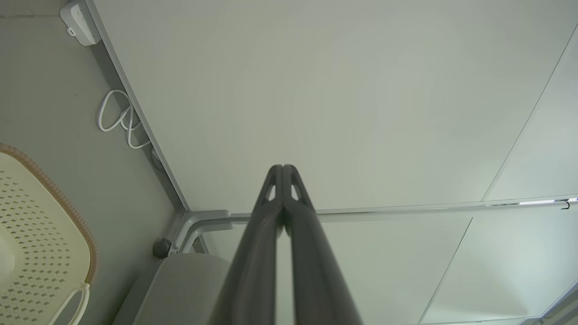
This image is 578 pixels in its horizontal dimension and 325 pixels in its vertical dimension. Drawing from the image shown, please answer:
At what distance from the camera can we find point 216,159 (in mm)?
762

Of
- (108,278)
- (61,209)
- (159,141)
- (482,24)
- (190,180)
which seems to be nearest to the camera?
(61,209)

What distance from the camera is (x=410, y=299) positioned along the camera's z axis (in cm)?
126.8

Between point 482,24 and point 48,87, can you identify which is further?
point 482,24

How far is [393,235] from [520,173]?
0.51 m

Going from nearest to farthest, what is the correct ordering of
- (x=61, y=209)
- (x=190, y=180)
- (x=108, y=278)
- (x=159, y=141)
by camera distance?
(x=61, y=209) → (x=108, y=278) → (x=159, y=141) → (x=190, y=180)

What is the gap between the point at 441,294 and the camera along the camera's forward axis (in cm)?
122.0

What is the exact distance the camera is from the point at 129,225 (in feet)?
2.23

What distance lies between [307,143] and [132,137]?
57.9 cm

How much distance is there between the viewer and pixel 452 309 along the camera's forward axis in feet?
4.35

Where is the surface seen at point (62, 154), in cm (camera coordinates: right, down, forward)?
(-52.7, -0.5, 48.8)

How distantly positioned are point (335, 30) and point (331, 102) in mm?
186

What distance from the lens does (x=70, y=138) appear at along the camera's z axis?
0.51 m

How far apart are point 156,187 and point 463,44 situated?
1073 mm

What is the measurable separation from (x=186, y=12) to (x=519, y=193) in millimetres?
1281

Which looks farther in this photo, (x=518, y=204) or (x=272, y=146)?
(x=518, y=204)

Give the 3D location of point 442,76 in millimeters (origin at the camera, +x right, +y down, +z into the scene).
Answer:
(422, -222, 596)

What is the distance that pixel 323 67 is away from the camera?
0.59m

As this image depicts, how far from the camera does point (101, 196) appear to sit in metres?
0.59

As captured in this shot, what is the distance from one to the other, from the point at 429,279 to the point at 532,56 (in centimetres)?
109.6

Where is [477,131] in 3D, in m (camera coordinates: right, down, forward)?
(0.605, -0.081, 0.688)

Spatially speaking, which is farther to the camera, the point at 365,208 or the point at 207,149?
the point at 365,208

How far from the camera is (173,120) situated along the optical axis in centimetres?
67.8
